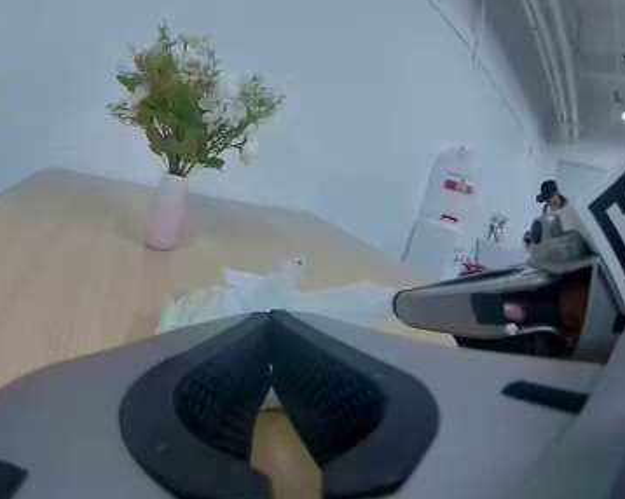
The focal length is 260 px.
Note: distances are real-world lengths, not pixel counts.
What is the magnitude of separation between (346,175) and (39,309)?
1166 millimetres

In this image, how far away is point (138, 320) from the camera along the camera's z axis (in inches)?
9.15

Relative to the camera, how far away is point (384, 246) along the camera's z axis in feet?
5.203

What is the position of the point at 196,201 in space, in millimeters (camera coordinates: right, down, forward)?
(-350, -138, 735)

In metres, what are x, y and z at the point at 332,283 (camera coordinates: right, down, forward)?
(0.037, 0.064, 0.500)

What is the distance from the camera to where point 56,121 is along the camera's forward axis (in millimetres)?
475

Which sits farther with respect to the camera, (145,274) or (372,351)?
(145,274)

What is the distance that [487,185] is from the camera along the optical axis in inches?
92.14

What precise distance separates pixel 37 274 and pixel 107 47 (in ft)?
2.353

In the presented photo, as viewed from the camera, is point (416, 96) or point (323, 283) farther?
point (416, 96)

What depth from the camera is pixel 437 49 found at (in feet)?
4.138

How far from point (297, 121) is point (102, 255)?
84.7 cm

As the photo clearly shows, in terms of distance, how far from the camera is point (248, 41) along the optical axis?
69.1 centimetres

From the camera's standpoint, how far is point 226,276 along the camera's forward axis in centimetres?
26.5

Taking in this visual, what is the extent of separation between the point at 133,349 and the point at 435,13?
1.974m

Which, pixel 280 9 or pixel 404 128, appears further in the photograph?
pixel 404 128

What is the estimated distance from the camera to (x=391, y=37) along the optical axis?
1.031 m

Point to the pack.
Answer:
(222, 300)
